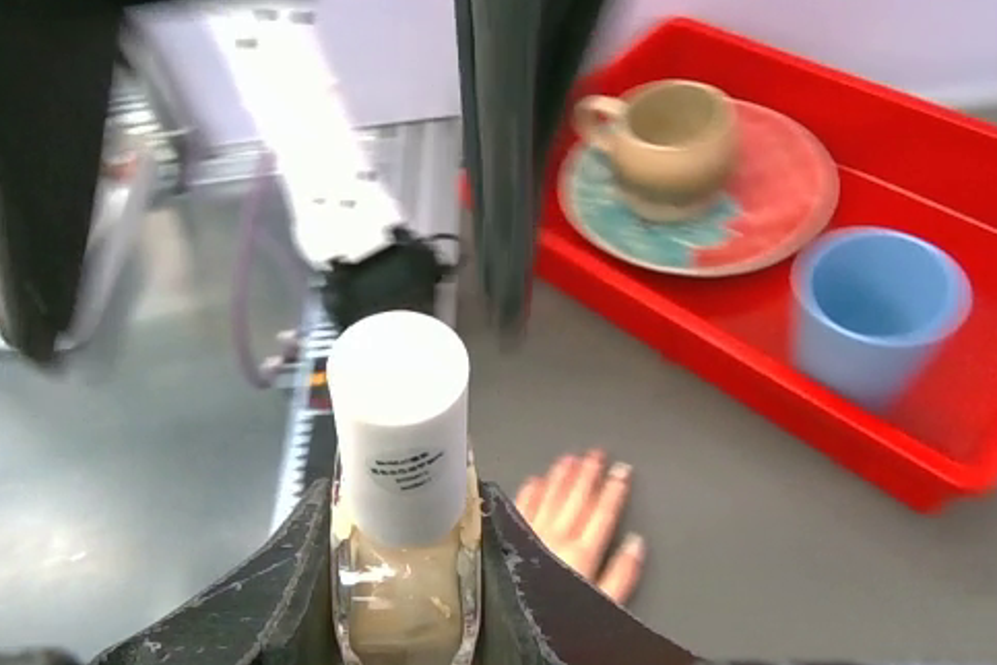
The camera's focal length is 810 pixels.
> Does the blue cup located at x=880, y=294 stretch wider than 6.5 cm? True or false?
True.
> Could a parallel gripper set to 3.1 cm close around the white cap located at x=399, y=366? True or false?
True.
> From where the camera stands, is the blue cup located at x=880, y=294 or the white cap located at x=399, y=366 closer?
The white cap is closer to the camera.
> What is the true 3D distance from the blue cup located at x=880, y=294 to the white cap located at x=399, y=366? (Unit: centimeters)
Around 52.0 cm.
